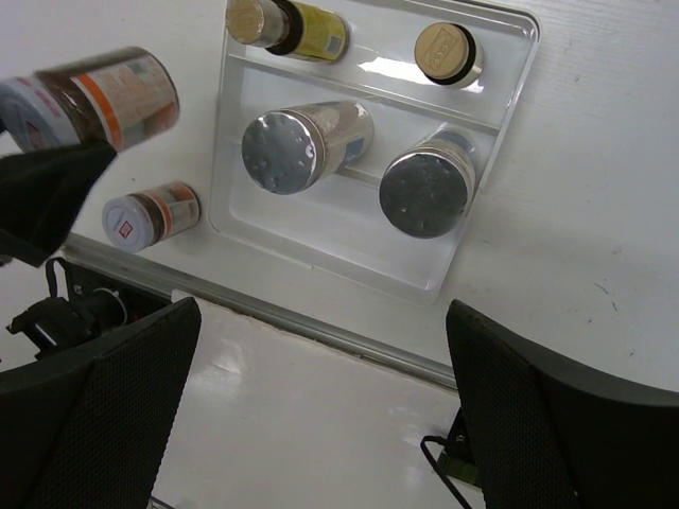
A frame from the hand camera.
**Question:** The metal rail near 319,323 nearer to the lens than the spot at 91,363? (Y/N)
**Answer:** N

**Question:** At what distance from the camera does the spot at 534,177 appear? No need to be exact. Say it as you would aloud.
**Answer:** Fifteen inches

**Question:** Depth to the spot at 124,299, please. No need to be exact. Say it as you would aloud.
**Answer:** Twenty-four inches

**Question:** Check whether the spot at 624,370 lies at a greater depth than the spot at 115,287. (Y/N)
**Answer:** N

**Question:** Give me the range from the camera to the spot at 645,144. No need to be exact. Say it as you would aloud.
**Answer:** Thirteen inches

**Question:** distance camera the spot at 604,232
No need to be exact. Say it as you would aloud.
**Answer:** Fifteen inches

